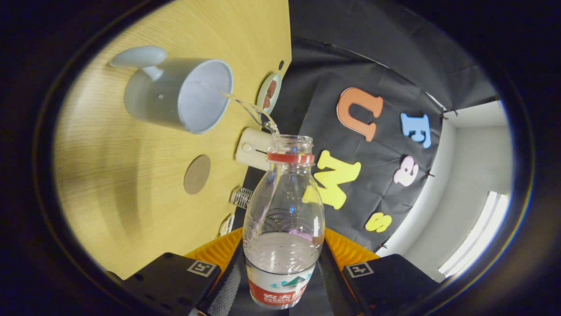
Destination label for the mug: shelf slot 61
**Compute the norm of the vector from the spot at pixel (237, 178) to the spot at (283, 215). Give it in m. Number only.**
0.605

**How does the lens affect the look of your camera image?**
The view has strong fisheye distortion, with dark, rounded edges.

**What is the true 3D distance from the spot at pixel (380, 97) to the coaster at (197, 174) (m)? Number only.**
1.058

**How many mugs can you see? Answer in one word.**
One

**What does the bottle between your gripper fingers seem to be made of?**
It seems to be made of clear plastic.

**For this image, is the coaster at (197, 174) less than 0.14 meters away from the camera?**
no

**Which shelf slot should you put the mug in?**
Shelf slot 61

